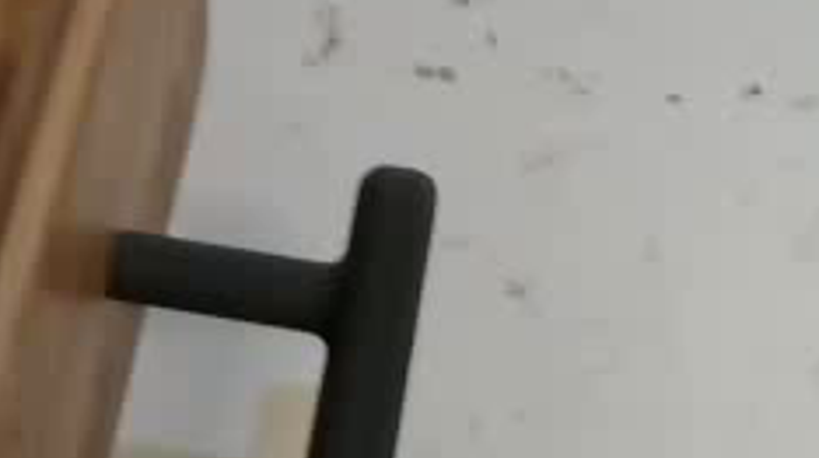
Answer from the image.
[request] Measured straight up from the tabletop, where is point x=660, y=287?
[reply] 0 mm
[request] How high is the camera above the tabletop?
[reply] 361 mm
